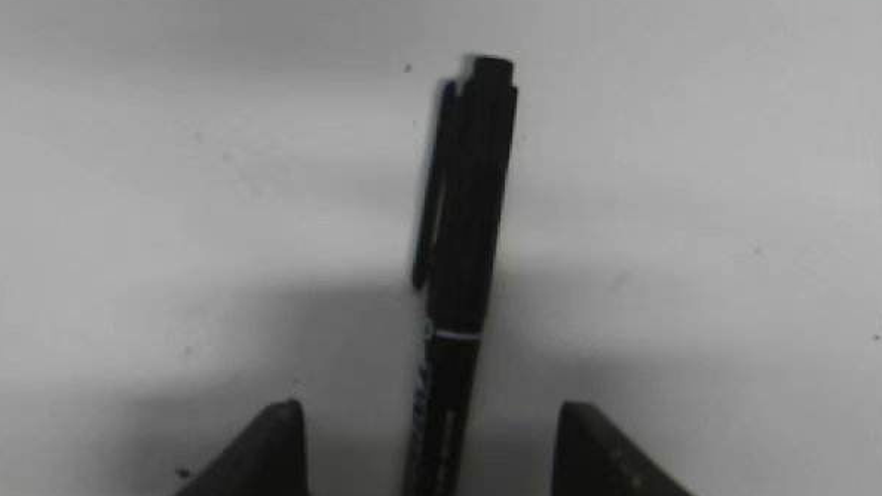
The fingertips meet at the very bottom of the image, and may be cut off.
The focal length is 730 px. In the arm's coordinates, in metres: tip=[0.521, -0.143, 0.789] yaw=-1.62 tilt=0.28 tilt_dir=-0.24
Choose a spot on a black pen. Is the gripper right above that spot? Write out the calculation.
Black pen: pixel (458, 333)
Going straight down, the gripper lands at: (425, 445)
Gap right in the picture ~ 0.006 m
Gap up in the picture ~ 0.021 m
Picture right, in the arm's axes = (cos(yaw), sin(yaw)) = (cos(-1.62), sin(-1.62)) = (-0.049, -0.999)
Picture up, in the arm's axes = (-sin(yaw), cos(yaw)) = (0.999, -0.049)
Move = gap right * picture right + gap up * picture up = 0.006 * (-0.049, -0.999) + 0.021 * (0.999, -0.049) = (0.021, -0.007) m
Target = tip + move = (0.521, -0.143) + (0.021, -0.007) = (0.542, -0.150) m
Distance to move = sqrt(0.021**2 + (-0.007)**2) = 0.022 m
Lined up (within 0.02 m)? 0.022 >= 0.02, so no
